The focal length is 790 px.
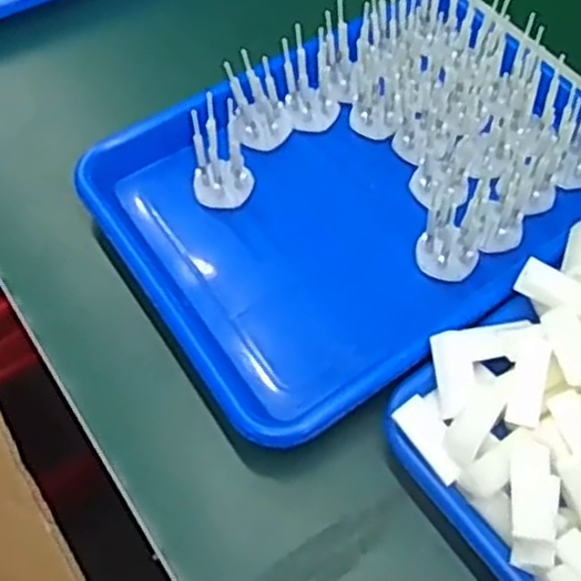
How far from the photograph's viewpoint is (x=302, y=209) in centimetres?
53.9

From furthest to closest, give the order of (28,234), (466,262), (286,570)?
1. (28,234)
2. (466,262)
3. (286,570)

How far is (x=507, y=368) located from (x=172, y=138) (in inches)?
10.97

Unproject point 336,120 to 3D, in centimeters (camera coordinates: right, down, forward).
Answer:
(3.3, -12.4, 56.6)

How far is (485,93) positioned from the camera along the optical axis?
1.776ft

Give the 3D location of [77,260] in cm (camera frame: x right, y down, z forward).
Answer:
(-13.7, -2.1, 52.8)

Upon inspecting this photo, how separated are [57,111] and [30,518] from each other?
29.3 cm

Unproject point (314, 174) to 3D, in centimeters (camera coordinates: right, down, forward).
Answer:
(1.7, -8.2, 55.1)

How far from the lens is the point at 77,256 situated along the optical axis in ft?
1.738

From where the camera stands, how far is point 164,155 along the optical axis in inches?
21.58

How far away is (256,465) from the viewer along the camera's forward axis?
45.6cm

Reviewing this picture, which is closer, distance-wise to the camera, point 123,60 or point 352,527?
point 352,527

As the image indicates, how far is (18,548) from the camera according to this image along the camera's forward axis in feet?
1.801

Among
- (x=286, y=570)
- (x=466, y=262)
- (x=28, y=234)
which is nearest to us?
(x=286, y=570)

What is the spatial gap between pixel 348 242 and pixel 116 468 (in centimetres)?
19.5

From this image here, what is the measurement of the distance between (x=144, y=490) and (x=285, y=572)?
0.294 feet

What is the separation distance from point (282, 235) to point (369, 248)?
59 mm

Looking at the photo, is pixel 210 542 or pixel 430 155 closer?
pixel 210 542

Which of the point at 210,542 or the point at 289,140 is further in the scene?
the point at 289,140

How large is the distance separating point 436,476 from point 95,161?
0.979 feet

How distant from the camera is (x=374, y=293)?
500 millimetres

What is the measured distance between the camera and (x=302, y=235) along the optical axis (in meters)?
0.530

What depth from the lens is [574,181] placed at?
523 millimetres
